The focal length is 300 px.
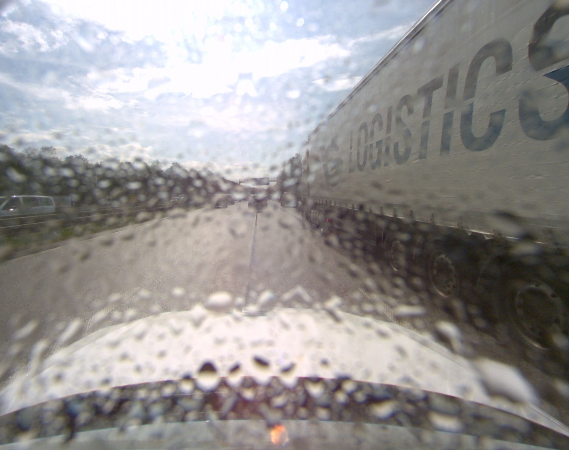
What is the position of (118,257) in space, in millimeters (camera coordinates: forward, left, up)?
(7388, 4254, -834)

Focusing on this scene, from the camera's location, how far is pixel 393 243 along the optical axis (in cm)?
568

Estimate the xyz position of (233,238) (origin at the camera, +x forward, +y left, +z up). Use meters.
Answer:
(10.59, 1.81, -0.45)

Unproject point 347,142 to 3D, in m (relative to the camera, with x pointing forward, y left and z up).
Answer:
(7.64, -1.55, 2.03)

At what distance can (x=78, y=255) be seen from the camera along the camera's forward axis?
7424mm

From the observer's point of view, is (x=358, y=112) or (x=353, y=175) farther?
(x=353, y=175)

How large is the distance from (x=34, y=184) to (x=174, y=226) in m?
49.1

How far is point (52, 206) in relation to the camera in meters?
16.5

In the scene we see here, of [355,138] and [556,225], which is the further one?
[355,138]

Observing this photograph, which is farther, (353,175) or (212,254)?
(212,254)

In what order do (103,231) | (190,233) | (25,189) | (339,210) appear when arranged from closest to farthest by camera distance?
(339,210) → (190,233) → (103,231) → (25,189)

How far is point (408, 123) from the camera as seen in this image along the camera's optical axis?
15.7 ft

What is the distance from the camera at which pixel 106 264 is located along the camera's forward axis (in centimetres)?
658

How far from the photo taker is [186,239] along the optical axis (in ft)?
34.0

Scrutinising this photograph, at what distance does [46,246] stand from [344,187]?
933 cm

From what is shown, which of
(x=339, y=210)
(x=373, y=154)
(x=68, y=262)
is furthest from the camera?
(x=339, y=210)

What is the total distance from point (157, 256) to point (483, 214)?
677 cm

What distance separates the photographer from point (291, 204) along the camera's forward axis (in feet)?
118

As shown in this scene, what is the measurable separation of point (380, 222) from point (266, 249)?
3.40m

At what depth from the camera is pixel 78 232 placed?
35.9 feet

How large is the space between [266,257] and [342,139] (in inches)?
142

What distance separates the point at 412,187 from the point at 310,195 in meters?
8.58

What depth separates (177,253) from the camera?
310 inches
